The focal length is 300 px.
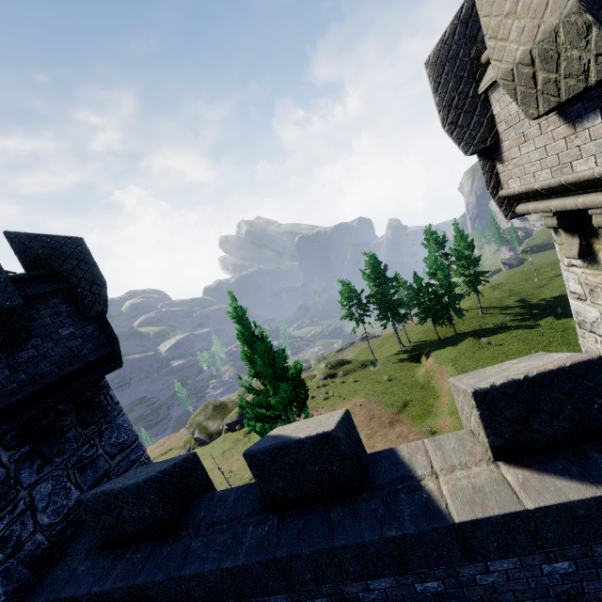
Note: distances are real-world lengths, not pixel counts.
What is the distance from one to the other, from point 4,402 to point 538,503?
7.46m

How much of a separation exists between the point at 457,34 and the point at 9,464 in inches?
403

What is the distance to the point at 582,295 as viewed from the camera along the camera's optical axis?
5.12m

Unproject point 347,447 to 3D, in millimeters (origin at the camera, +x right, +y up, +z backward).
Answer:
(619, -1944, -4000)

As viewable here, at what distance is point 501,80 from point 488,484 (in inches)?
186

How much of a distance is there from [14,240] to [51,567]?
6.08 meters

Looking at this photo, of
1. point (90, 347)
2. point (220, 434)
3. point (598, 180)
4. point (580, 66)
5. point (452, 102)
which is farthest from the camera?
point (220, 434)

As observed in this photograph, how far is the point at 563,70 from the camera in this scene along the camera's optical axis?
9.58 ft

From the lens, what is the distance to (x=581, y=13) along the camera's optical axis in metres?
2.46

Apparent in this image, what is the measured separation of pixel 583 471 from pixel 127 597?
5813mm

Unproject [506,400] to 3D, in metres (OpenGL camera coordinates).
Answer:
(2.32, -1.12, -3.40)

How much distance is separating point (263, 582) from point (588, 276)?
646cm

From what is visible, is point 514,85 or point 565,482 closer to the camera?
point 565,482

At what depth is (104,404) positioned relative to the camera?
7.11 m

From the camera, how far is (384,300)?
38.4m

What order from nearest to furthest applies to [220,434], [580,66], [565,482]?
[580,66], [565,482], [220,434]

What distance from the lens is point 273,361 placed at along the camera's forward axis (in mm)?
10820

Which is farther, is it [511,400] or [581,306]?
[581,306]

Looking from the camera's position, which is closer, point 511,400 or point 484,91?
point 511,400

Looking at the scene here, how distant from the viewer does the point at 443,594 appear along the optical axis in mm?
3365

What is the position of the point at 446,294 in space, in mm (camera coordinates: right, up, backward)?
(17336, 729, -35906)

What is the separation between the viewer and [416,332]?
146 feet

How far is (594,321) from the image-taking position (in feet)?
16.6
